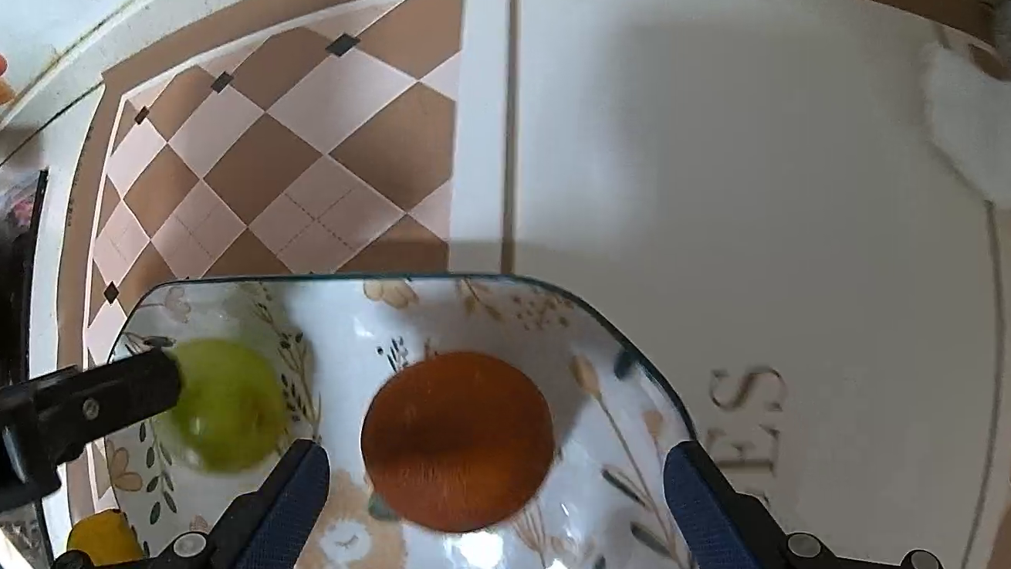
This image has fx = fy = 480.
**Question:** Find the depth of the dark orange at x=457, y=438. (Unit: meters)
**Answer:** 0.113 m.

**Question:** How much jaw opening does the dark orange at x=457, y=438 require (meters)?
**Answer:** 0.052 m.

